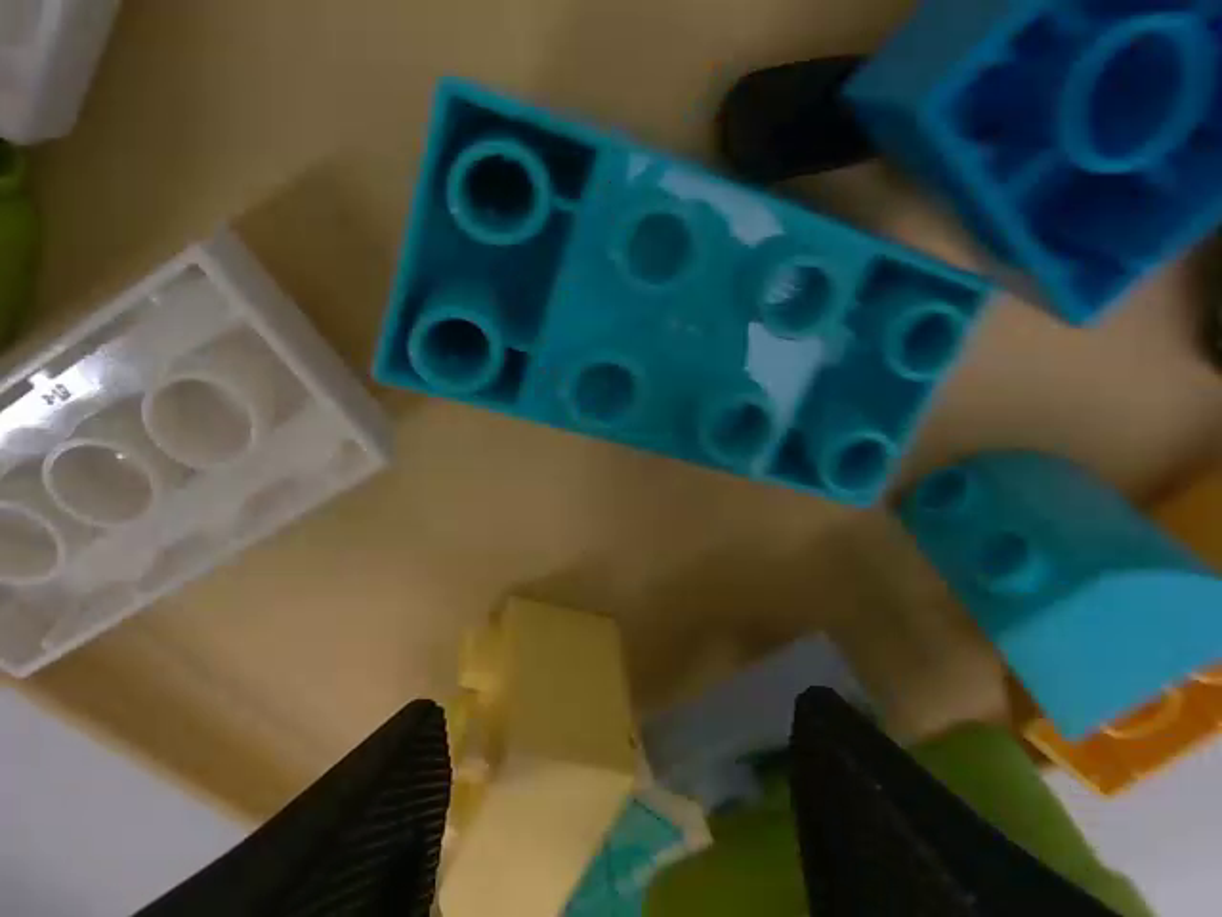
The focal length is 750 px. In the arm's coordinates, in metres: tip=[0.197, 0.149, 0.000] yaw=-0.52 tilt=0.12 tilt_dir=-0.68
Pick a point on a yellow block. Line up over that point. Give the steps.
Yellow block: at (545, 767)
Spot straight below the gripper: (604, 570)
Error right in the image ≈ -0.011 m
Error up in the image ≈ -0.012 m
Image right, in the arm's axes = (cos(yaw), sin(yaw)) = (cos(-0.52), sin(-0.52)) = (0.868, -0.497)
Image up, in the arm's axes = (-sin(yaw), cos(yaw)) = (0.497, 0.868)
Move = error right × image right + error up × image up = -0.011 × (0.868, -0.497) + (-0.012) × (0.497, 0.868) = (-0.016, -0.005) m
New position = tip + move = (0.197, 0.149) + (-0.016, -0.005) = (0.181, 0.144) m
Length of the move = √((-0.016)² + (-0.005)²) = 0.017 m
Lined up to begin with (within 0.02 m)? 0.017 < 0.02, so yes
